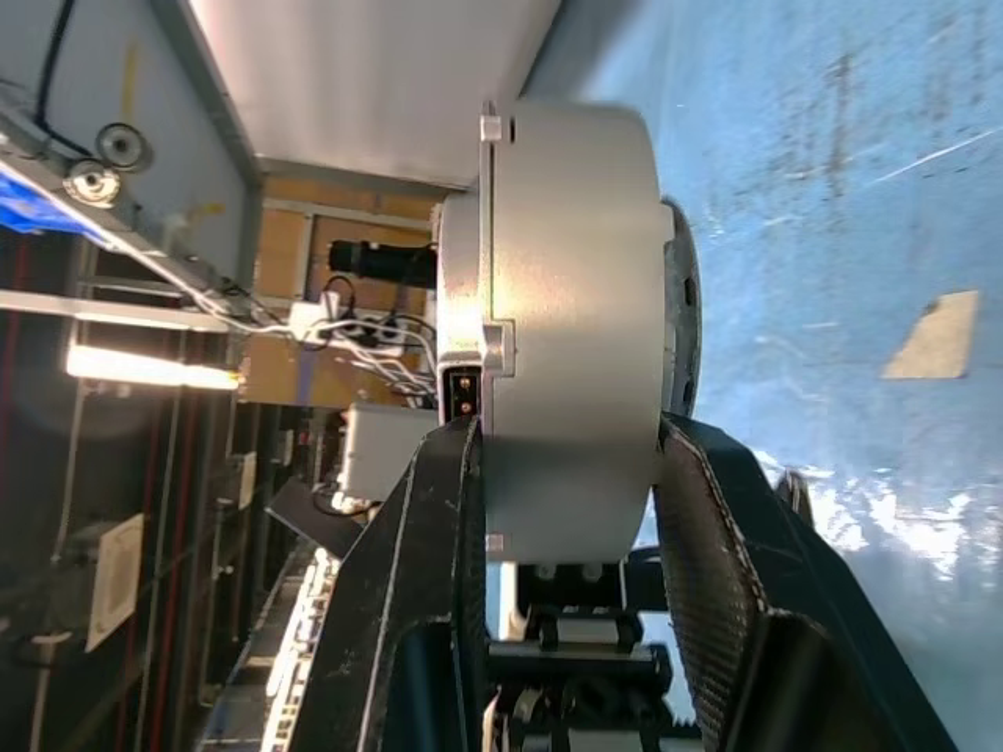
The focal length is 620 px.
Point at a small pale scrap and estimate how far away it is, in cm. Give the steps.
Location: (934, 353)
Endpoints: (923, 377), (939, 297)
Size in the image = √((939 - 923)² + (377 - 297)²) = 82 px
Actual size ≈ 2.3 cm
Distance = focal length · actual size / size in the image = 620 · 2.3 / 82 = 17.4 cm
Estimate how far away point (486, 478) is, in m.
0.092
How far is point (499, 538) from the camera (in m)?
0.100
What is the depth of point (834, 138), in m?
0.225
